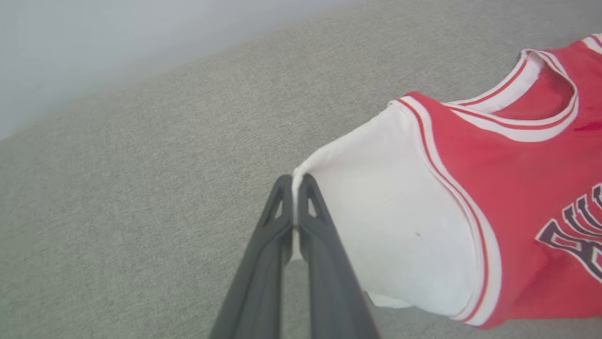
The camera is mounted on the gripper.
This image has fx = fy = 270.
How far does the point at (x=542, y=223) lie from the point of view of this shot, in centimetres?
18.8 centimetres.
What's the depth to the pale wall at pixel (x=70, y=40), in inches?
14.8 inches.
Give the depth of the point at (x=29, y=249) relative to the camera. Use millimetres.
212 millimetres.
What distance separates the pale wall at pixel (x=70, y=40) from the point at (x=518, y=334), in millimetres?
602 millimetres.
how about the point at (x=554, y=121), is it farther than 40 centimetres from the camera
No.
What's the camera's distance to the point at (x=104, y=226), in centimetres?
21.3 centimetres.
